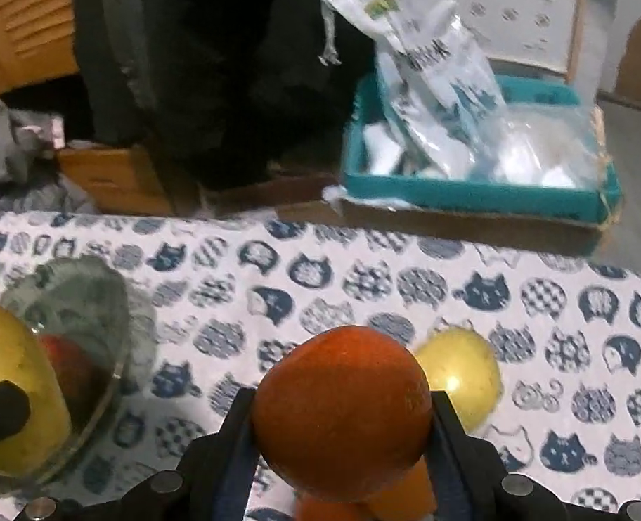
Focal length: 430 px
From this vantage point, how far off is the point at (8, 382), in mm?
110mm, roughly.
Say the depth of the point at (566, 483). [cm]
About 24.2cm.
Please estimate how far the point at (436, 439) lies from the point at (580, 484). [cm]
Looks like 24.3cm.
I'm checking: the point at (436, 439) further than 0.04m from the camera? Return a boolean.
True
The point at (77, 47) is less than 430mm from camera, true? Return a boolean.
False
